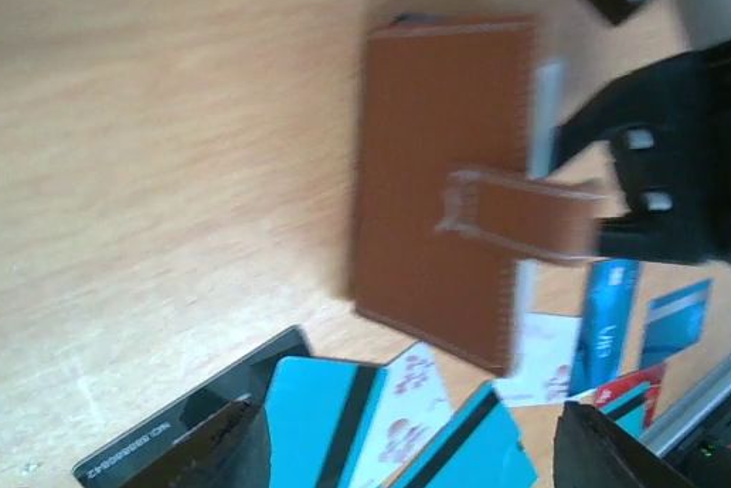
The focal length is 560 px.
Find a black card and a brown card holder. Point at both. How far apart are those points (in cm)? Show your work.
Black card: pixel (102, 473), depth ≈ 17.9 cm
Brown card holder: pixel (455, 217), depth ≈ 17.4 cm
Difference across the image ≈ 14.1 cm
Depth difference = 17.9 - 17.4 = 0.5 cm
Distance = √(difference across the image² + depth difference²) = √(14.1² + 0.5²) = 14.1 cm
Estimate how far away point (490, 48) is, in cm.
16.0
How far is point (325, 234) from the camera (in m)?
0.206
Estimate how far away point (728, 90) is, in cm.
16.3
